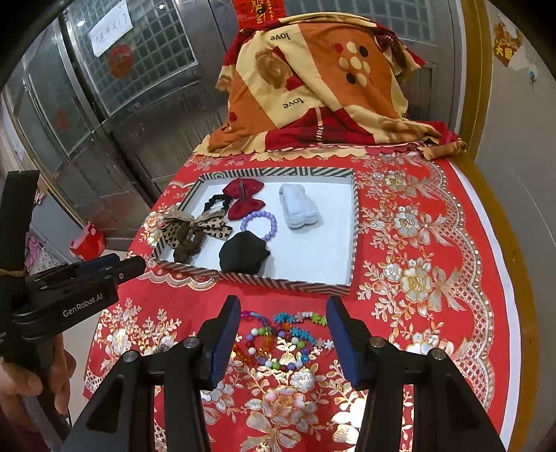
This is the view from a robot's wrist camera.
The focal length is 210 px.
ok so the spot at column 174, row 122 and the spot at column 451, row 292, which one is further away from the camera in this shot
The spot at column 174, row 122 is further away.
ok so the spot at column 307, row 252 and the spot at column 160, row 193, which one is further away from the camera in this shot
The spot at column 160, row 193 is further away.
what depth is the spot at column 439, row 161 at
I need it in mm.
That's 381 mm.
How far back from the lens is the spot at column 308, row 166? I need it in mm.
Roughly 445 mm from the viewpoint.
